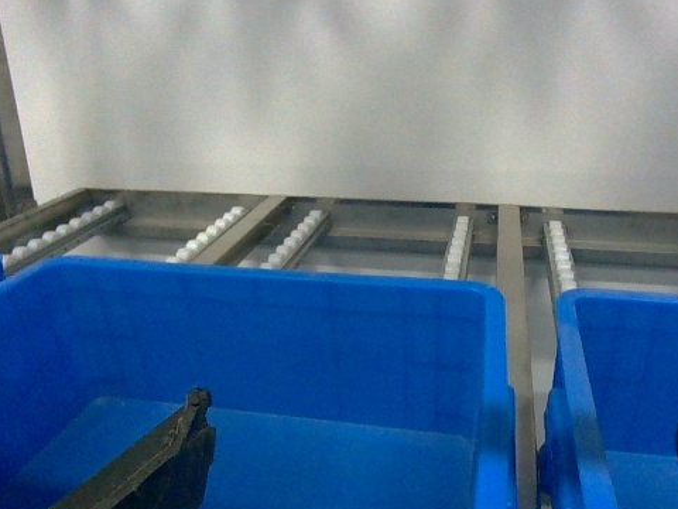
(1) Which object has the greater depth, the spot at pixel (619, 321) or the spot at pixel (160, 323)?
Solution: The spot at pixel (160, 323)
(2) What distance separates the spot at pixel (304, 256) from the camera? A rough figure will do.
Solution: Approximately 101 cm
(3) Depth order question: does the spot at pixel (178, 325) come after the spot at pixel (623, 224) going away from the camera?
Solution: No
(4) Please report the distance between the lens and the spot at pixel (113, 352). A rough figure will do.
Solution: Approximately 58 cm
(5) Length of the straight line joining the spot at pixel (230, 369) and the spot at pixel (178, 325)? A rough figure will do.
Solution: Approximately 6 cm
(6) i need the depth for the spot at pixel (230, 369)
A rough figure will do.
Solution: Approximately 55 cm
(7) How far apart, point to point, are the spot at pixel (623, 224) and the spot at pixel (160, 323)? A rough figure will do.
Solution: Approximately 82 cm
